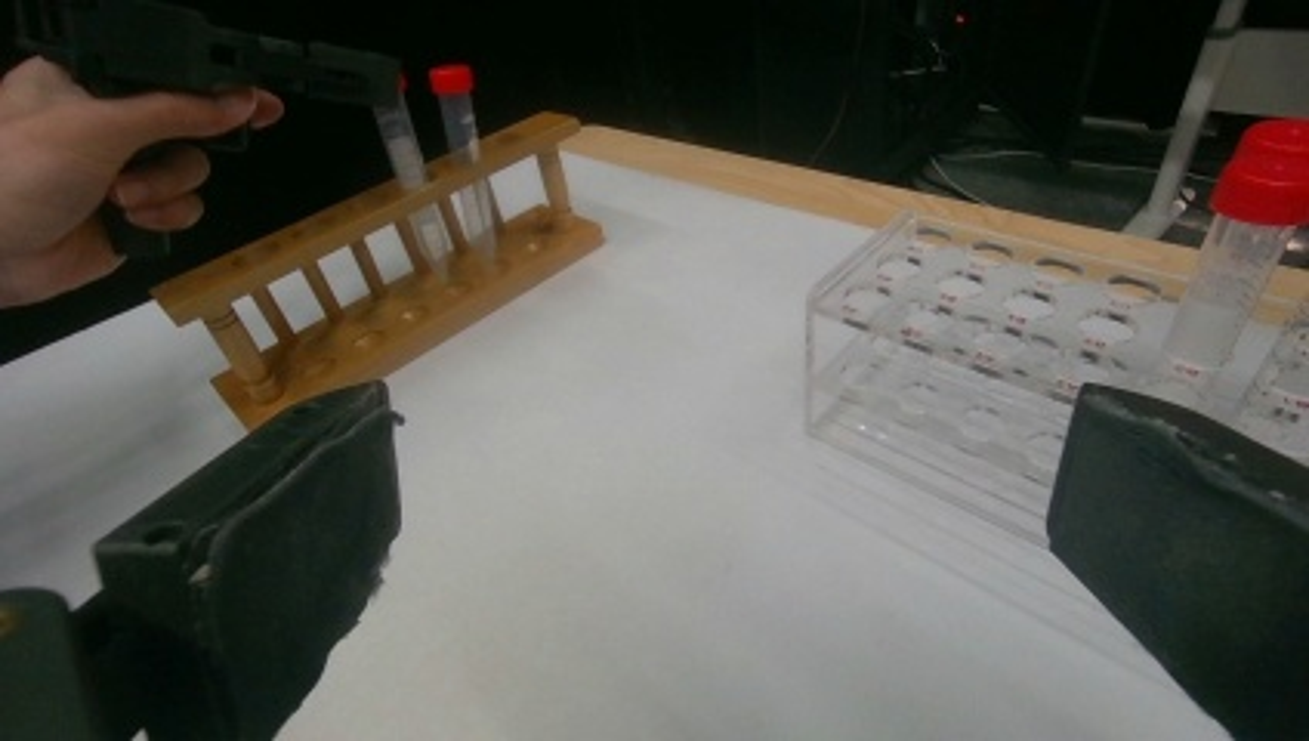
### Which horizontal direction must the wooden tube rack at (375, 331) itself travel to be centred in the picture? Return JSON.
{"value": "right"}

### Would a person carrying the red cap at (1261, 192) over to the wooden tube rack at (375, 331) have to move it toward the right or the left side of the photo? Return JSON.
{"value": "left"}

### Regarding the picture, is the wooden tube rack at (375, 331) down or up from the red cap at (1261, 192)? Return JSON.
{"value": "down"}

